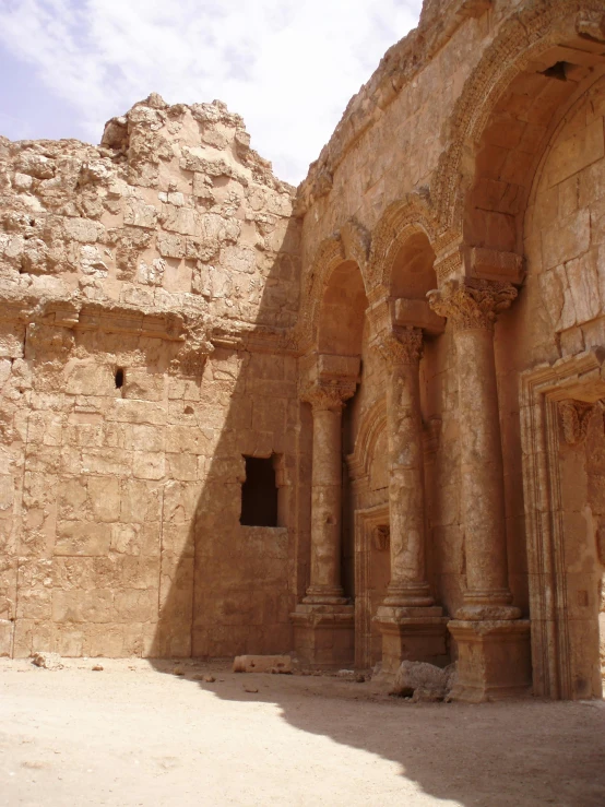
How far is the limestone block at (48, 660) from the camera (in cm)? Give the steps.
Edge pixels: (30, 659), (62, 662)
True span ≈ 35.1 cm
Span in pixels = √((62 - 30)² + (662 - 659)²) = 32 px
Focal length ≈ 860 px
Depth = focal length × true span / span in pixels = 860 × 35.1 / 32 = 943.3 cm
